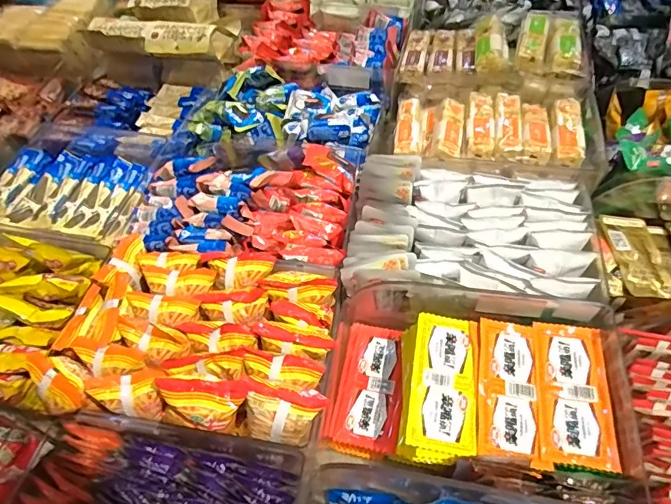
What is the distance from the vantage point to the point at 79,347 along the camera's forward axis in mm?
473

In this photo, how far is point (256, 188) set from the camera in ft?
1.990

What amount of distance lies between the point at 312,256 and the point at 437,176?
0.208 m

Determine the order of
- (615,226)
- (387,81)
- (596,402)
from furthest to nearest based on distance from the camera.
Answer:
(387,81) > (615,226) > (596,402)

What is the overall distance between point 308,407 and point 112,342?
216 mm

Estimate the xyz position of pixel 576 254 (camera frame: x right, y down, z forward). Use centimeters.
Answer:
(27.3, 0.2, 52.2)

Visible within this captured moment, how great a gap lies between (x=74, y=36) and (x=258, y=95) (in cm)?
38.4

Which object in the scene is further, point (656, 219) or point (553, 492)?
point (656, 219)

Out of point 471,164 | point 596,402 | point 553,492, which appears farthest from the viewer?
point 471,164

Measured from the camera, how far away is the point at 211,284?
1.675 ft

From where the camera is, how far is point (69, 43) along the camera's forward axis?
83.3 cm

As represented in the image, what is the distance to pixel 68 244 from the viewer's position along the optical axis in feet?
1.854

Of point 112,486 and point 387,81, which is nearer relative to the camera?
point 112,486

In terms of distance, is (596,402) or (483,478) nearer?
(483,478)

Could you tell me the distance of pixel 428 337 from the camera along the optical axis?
0.497 m

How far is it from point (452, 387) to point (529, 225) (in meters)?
0.223

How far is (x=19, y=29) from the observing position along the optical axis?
83.5 centimetres

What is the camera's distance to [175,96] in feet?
2.721

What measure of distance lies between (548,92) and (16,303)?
0.782 meters

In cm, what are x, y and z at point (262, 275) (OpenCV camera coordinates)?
(-8.0, 2.6, 50.8)

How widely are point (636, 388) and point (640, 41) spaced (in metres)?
0.607

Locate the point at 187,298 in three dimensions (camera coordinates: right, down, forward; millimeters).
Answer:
(-158, 50, 494)

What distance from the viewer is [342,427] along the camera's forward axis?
520 mm
